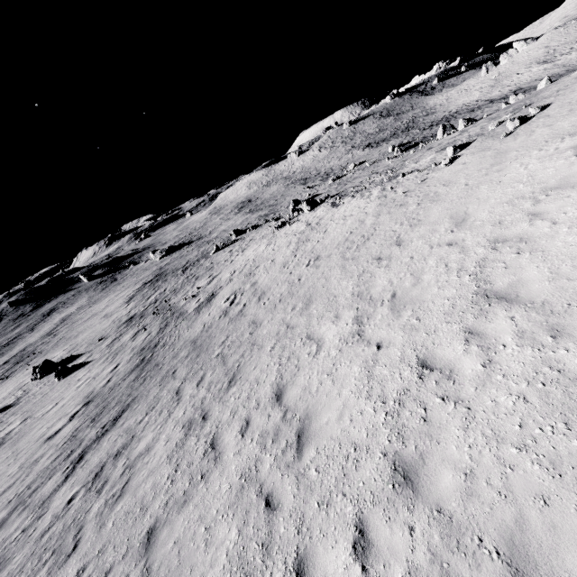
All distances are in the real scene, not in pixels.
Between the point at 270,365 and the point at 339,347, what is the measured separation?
256 cm

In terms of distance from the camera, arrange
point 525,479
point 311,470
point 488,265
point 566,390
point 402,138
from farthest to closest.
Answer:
point 402,138, point 488,265, point 311,470, point 566,390, point 525,479

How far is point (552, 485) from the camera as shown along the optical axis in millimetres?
3570

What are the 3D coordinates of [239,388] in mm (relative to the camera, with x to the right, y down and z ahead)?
(-1593, 3229, 9352)

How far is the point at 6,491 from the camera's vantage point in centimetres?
1123

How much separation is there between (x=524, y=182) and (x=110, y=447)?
16.4 metres

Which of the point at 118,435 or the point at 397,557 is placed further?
the point at 118,435

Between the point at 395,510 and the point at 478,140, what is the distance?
17.2m

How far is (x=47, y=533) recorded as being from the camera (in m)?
8.27

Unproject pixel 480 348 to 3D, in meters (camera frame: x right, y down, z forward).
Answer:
(3.70, 1.16, 5.57)

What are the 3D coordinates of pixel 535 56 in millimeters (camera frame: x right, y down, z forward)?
(50053, -47125, 58562)

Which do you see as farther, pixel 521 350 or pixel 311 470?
pixel 311 470

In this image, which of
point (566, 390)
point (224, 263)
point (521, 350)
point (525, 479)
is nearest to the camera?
point (525, 479)

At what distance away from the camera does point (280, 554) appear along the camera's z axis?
478cm

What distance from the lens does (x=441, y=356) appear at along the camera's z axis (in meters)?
5.97

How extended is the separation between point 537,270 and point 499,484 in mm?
4469

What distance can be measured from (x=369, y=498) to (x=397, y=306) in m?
4.81

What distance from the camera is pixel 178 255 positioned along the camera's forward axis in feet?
200

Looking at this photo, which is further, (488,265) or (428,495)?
(488,265)

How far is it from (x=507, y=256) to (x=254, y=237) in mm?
31830

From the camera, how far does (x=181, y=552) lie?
5762mm

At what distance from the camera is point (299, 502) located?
529 centimetres

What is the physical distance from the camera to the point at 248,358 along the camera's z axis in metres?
10.6
